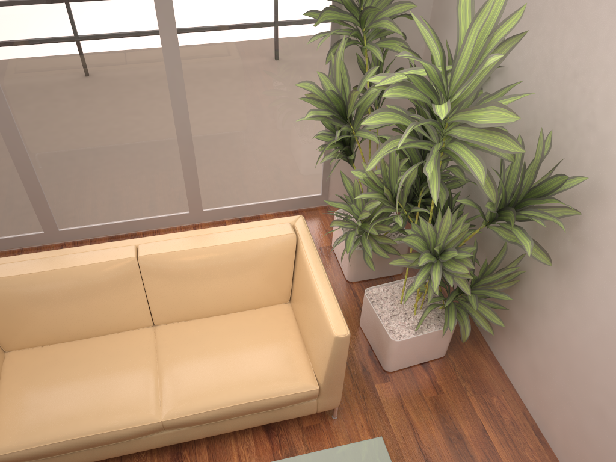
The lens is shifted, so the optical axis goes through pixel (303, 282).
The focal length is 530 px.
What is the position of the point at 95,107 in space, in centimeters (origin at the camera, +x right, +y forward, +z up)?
(-127, 322, 106)

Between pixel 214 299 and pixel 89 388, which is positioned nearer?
pixel 89 388

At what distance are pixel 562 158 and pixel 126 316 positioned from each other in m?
2.24

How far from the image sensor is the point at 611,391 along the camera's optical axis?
7.69 ft

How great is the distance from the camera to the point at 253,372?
8.63 ft

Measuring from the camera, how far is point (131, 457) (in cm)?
276

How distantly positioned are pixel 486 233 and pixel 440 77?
4.90ft

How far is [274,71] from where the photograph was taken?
334cm

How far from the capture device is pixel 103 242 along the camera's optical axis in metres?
3.89

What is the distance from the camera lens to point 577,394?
2.57 metres

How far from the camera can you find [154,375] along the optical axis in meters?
2.64

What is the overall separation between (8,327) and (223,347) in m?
1.05

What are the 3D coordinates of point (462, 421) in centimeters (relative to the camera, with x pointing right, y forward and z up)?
(88, 295, -77)

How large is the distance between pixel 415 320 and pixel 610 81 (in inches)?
59.8

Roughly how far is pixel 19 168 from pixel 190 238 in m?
1.48

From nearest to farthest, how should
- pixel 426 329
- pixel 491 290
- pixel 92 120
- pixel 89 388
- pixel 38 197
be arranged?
pixel 89 388 → pixel 491 290 → pixel 426 329 → pixel 92 120 → pixel 38 197

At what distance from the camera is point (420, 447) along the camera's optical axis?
284 centimetres

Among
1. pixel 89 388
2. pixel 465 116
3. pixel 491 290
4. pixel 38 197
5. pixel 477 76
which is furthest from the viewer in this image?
pixel 38 197

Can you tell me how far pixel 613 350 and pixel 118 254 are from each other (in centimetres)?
231

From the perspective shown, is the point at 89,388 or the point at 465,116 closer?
the point at 465,116

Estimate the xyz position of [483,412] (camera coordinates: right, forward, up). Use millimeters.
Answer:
(1009, 2991, -731)

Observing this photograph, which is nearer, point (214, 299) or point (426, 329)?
point (214, 299)

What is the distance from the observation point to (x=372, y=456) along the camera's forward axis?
220cm
